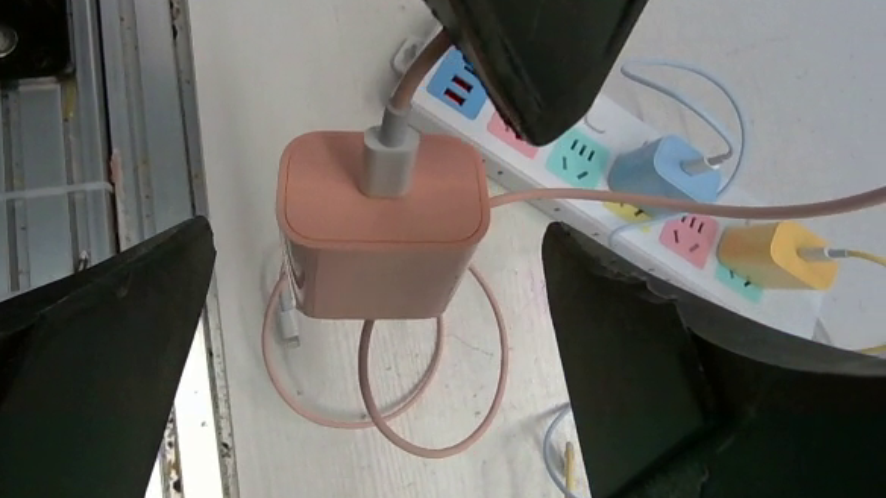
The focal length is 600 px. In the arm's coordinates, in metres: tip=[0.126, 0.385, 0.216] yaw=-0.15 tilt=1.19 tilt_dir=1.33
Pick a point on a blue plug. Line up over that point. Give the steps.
Blue plug: pixel (654, 167)
Going straight down, the gripper lands at: (375, 234)
Gap right in the picture ≈ 0.174 m
Gap up in the picture ≈ 0.067 m
Picture right, in the arm's axes = (cos(yaw), sin(yaw)) = (cos(-0.15), sin(-0.15)) = (0.989, -0.149)
Picture up, in the arm's axes = (-sin(yaw), cos(yaw)) = (0.149, 0.989)
Move = gap right × picture right + gap up × picture up = 0.174 × (0.989, -0.149) + 0.067 × (0.149, 0.989) = (0.182, 0.040) m
Goal = tip + move = (0.126, 0.385) + (0.182, 0.040) = (0.308, 0.425) m
Distance to move = √(0.182² + 0.040²) = 0.186 m
Already lined up (within 0.02 m)? 0.186 ≥ 0.02, so no
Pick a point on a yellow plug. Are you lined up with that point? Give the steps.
Yellow plug: pixel (759, 251)
Going straight down, the gripper lands at: (375, 234)
Gap right in the picture ≈ 0.245 m
Gap up in the picture ≈ 0.027 m (as if seen from straight overhead; perspective puts the point's pixel below the landing spot)
Picture right, in the arm's axes = (cos(yaw), sin(yaw)) = (cos(-0.15), sin(-0.15)) = (0.989, -0.149)
Picture up, in the arm's axes = (-sin(yaw), cos(yaw)) = (0.149, 0.989)
Move = gap right × picture right + gap up × picture up = 0.245 × (0.989, -0.149) + 0.027 × (0.149, 0.989) = (0.246, -0.010) m
Goal = tip + move = (0.126, 0.385) + (0.246, -0.010) = (0.372, 0.375) m
Distance to move = √(0.246² + (-0.010)²) = 0.246 m
Lined up (within 0.02 m)? 0.246 ≥ 0.02, so no
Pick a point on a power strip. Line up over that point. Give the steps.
Power strip: pixel (675, 249)
Going straight down, the gripper lands at: (375, 234)
Gap right in the picture ≈ 0.216 m
Gap up in the picture ≈ 0.031 m (as if seen from straight overhead; perspective puts the point's pixel below the landing spot)
Picture right, in the arm's axes = (cos(yaw), sin(yaw)) = (cos(-0.15), sin(-0.15)) = (0.989, -0.149)
Picture up, in the arm's axes = (-sin(yaw), cos(yaw)) = (0.149, 0.989)
Move = gap right × picture right + gap up × picture up = 0.216 × (0.989, -0.149) + 0.031 × (0.149, 0.989) = (0.218, -0.002) m
Goal = tip + move = (0.126, 0.385) + (0.218, -0.002) = (0.344, 0.383) m
Distance to move = √(0.218² + (-0.002)²) = 0.218 m
Already lined up (within 0.02 m)? 0.218 ≥ 0.02, so no
